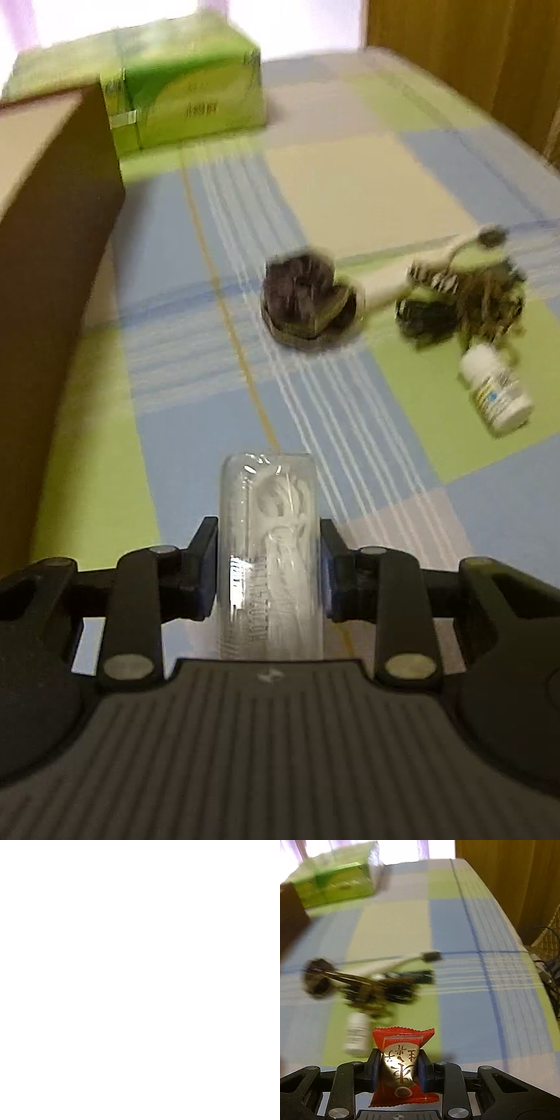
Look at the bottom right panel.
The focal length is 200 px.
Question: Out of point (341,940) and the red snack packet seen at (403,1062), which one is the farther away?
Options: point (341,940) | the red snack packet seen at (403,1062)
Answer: point (341,940)

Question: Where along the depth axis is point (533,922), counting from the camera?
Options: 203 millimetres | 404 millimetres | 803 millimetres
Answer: 803 millimetres

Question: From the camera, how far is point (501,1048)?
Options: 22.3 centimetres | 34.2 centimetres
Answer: 22.3 centimetres

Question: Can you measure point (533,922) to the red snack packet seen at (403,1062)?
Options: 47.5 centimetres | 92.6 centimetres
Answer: 92.6 centimetres

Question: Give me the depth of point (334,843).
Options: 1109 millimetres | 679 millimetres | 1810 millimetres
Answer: 1109 millimetres

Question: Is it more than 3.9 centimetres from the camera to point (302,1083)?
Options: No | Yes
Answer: Yes

